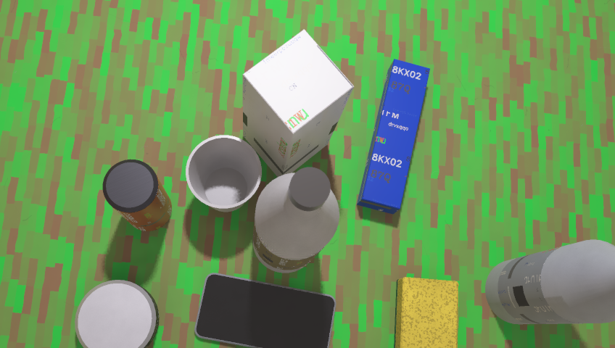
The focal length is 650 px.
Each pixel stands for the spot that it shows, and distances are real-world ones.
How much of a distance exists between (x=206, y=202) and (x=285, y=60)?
175 millimetres

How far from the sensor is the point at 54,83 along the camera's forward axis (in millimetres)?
785

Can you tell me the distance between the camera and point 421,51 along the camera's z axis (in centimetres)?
84.1

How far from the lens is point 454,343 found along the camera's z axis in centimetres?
72.5

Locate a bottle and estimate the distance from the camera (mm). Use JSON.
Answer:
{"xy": [294, 220], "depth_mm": 532}

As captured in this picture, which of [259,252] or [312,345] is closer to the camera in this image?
[259,252]

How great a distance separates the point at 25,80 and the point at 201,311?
1.141 feet

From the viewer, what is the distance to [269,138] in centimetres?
68.4

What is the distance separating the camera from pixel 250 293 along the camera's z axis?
74.2cm

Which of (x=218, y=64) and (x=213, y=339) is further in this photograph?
(x=218, y=64)

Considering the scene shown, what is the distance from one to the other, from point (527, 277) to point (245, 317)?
307 mm

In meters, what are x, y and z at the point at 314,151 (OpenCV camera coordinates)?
(0.008, -0.026, 0.774)

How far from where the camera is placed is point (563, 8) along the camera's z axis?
875 mm

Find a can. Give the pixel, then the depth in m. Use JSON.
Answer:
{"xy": [117, 316], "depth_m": 0.698}

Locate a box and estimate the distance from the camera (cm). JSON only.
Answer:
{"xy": [293, 103], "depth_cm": 59.8}

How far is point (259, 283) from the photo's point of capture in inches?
29.37

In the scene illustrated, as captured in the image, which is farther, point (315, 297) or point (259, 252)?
point (315, 297)

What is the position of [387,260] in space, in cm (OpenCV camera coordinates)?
(9.5, 10.3, 77.4)

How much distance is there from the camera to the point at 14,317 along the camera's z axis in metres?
0.721

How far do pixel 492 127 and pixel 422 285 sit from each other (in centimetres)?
23.0
